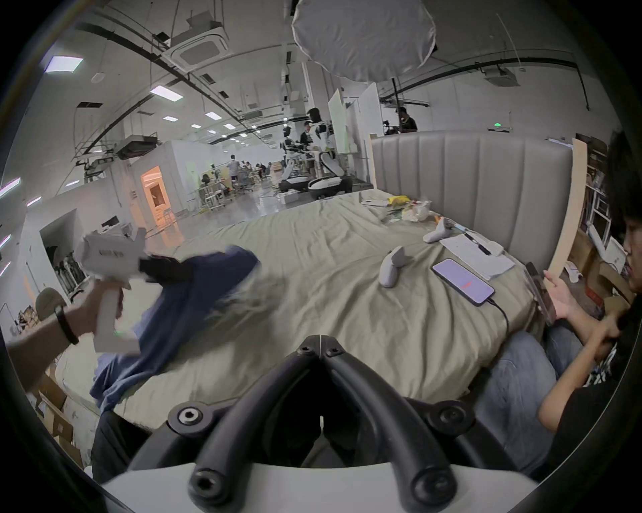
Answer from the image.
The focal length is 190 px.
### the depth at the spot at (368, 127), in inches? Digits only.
104.8

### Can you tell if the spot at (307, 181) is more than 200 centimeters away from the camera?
yep

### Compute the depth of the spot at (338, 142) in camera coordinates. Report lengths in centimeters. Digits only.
355.7

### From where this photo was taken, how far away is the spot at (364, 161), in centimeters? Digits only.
345.2

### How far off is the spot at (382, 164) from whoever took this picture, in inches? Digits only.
39.9

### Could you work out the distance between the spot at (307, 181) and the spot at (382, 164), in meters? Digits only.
3.198

